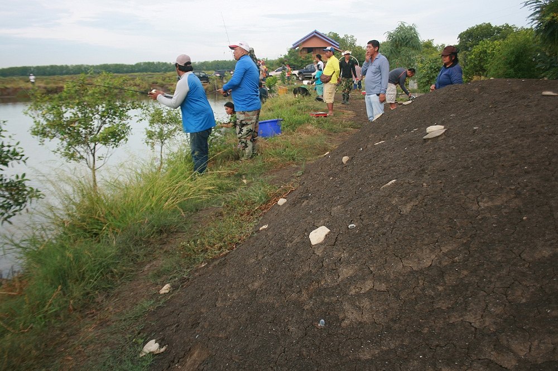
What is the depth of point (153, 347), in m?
2.340
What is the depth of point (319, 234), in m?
2.471
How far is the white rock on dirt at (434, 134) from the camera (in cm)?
306.4
